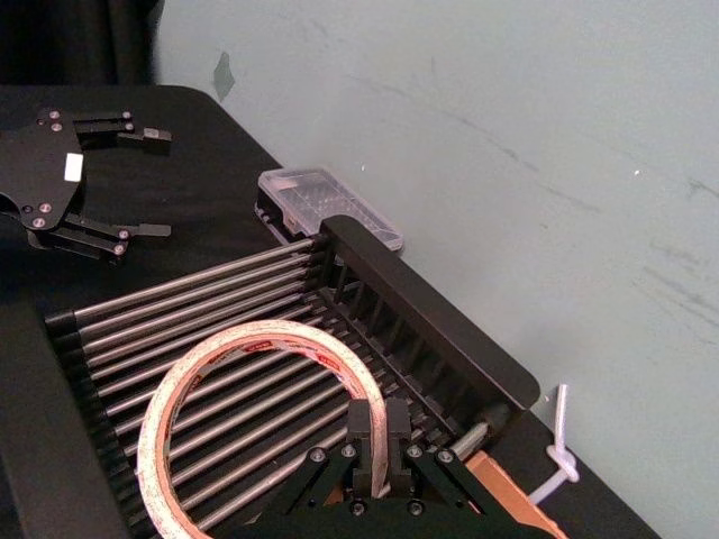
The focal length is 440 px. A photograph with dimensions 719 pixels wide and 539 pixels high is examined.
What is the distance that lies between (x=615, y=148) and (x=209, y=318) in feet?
1.039

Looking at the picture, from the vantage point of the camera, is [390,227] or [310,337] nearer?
[310,337]

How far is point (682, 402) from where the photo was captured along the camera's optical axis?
297mm

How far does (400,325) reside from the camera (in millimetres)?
341

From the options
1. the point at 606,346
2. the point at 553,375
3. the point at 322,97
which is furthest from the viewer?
the point at 322,97

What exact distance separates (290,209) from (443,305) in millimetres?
204

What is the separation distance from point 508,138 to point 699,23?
131 millimetres

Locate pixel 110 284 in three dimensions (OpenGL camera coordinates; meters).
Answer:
(-0.220, -0.007, -0.385)

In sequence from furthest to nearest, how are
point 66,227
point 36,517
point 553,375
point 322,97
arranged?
point 322,97 > point 553,375 > point 66,227 > point 36,517

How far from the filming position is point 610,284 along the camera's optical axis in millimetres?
315

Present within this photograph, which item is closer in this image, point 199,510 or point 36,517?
point 36,517

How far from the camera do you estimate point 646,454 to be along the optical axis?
324 mm

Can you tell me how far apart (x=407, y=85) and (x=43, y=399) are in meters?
0.371

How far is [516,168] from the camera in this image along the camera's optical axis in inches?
13.80

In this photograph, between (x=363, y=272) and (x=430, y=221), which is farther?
(x=430, y=221)

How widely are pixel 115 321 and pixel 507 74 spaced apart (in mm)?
332

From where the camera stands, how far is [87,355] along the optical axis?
0.946ft

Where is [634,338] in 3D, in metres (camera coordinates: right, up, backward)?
(0.193, -0.044, -0.311)

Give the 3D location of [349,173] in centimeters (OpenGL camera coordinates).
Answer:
(-1.4, 12.0, -51.5)

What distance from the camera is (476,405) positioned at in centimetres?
30.4

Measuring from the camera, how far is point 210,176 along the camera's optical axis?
0.556 m

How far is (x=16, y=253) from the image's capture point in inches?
15.18

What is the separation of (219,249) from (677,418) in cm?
41.3
